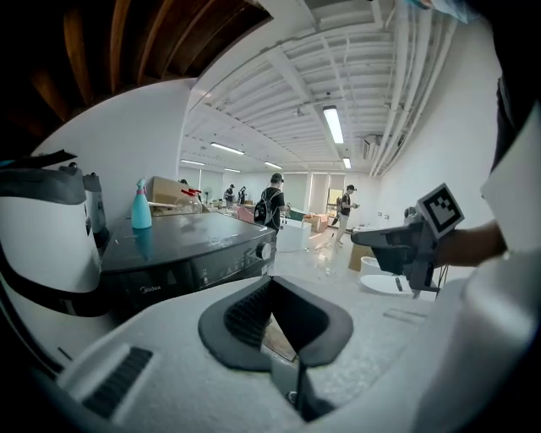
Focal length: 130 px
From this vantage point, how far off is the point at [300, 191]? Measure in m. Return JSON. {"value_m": 5.08}
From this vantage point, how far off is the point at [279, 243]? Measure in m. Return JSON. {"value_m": 3.18}
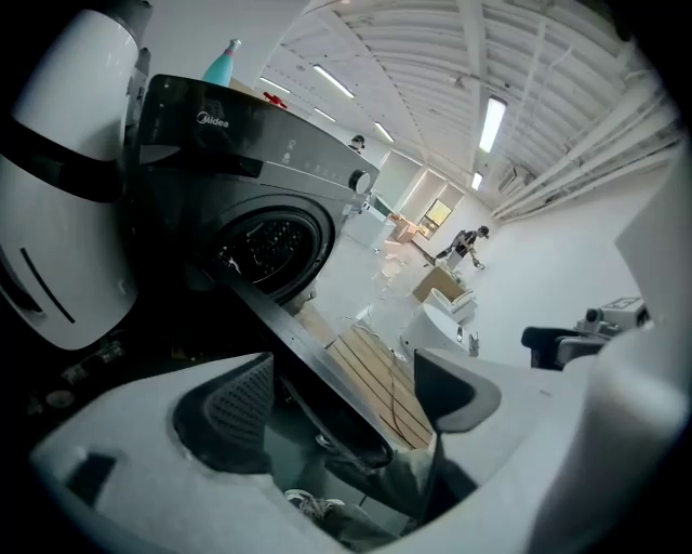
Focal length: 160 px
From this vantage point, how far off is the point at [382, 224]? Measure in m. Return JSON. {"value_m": 2.89}
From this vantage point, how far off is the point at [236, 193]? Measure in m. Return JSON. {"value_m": 0.24}
